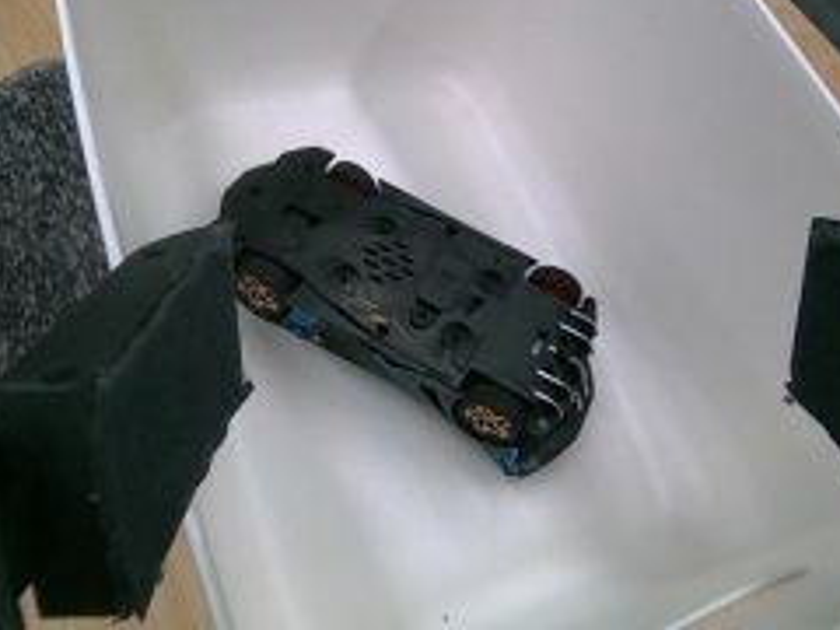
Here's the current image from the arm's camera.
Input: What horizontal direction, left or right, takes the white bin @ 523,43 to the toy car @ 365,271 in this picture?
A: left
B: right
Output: A
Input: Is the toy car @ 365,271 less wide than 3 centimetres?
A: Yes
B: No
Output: B
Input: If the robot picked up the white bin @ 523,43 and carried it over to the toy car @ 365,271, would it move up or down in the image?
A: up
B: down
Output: B
